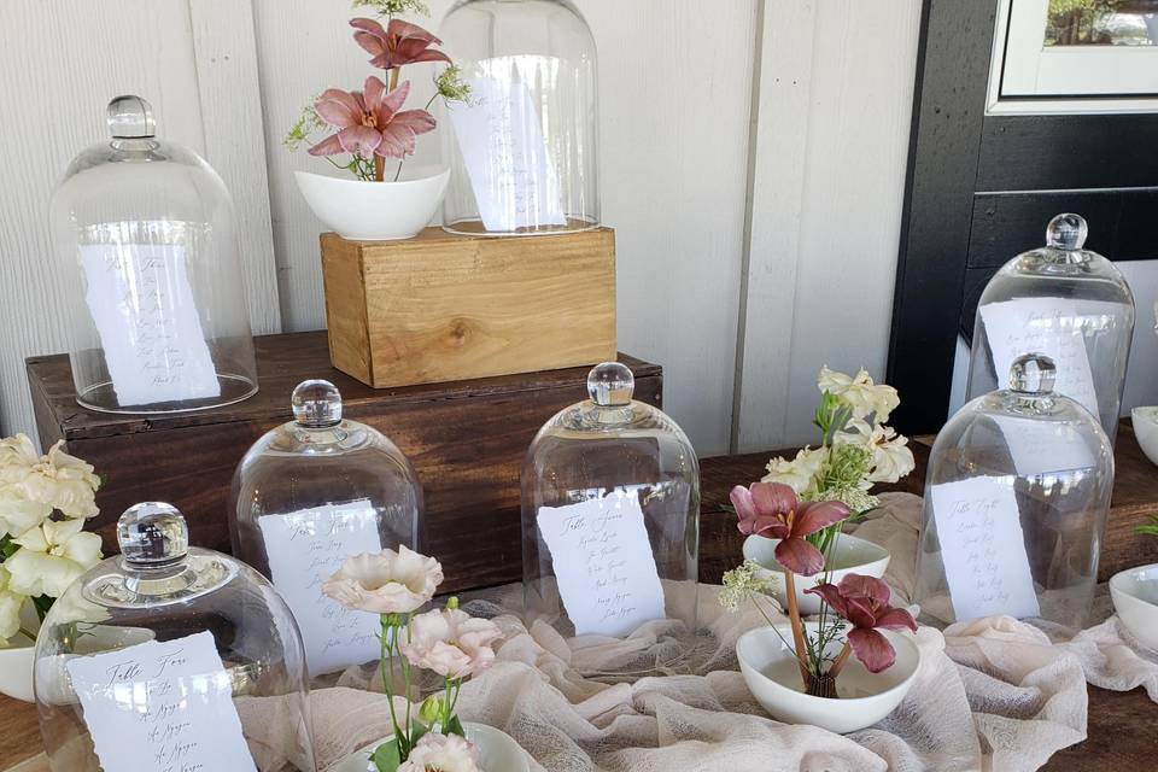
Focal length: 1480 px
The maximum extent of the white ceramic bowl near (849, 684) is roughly 13.4 cm.
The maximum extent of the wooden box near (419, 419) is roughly 57.3 cm.
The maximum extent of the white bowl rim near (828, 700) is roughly 15.0 cm.
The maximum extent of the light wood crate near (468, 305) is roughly 27.0 cm.
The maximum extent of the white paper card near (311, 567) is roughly 13.7 cm.
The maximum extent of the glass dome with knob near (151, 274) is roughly 28.3 cm.
